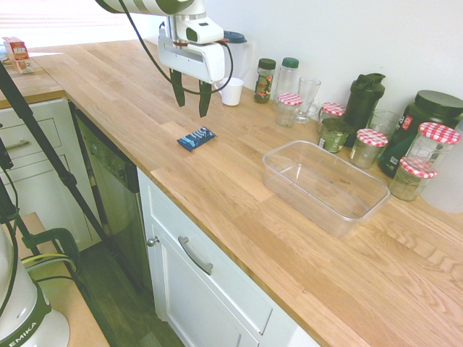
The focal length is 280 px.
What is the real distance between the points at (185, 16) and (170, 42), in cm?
9.2
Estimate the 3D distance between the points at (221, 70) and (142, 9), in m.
0.185
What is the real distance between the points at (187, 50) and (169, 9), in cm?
13.9
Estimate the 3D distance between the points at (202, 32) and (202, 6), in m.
0.059
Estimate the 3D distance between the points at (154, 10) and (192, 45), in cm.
10.7
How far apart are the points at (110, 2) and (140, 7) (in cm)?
6.3
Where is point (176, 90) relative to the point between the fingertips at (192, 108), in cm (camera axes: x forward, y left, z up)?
-0.4, 4.0, 4.7
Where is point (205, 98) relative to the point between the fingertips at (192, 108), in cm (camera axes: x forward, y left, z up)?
-5.7, -4.1, 1.1
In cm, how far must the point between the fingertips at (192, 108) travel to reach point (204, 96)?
7.6
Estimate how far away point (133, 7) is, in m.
0.502
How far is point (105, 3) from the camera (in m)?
0.515
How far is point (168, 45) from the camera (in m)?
0.662
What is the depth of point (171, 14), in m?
0.496
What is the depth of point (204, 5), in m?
0.579
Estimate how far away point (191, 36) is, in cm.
56.7
